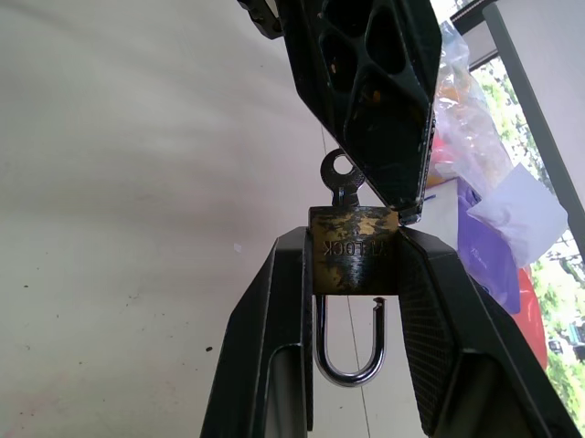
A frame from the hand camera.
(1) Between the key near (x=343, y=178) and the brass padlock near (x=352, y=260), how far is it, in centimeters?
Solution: Roughly 2.4 centimeters
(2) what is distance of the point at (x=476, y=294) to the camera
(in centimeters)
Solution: Roughly 6.5 centimeters
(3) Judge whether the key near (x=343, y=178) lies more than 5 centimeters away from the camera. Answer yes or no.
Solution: Yes
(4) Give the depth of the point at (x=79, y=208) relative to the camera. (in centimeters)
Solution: Roughly 17.4 centimeters
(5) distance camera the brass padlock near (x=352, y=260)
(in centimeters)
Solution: Roughly 9.2 centimeters
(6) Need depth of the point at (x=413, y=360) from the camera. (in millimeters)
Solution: Roughly 77 millimeters
